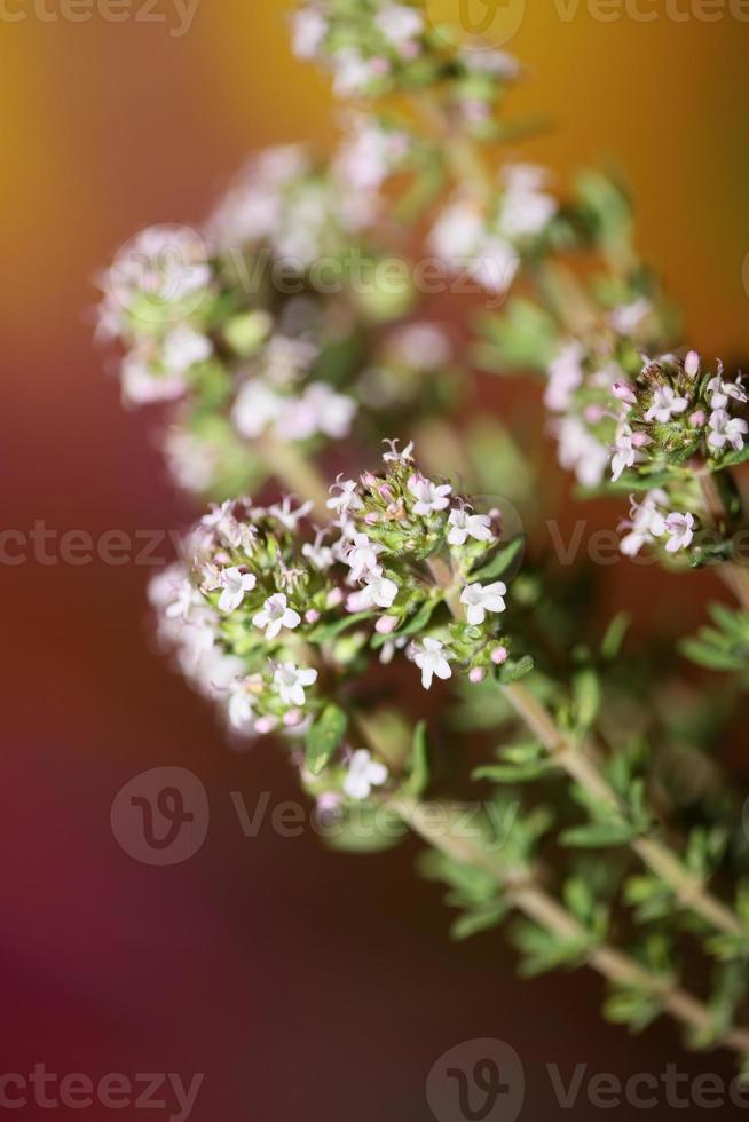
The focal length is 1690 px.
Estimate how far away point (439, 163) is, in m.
0.222
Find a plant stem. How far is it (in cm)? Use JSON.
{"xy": [610, 799], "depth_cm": 18.6}
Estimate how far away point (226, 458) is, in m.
0.218
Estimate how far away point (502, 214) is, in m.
0.216
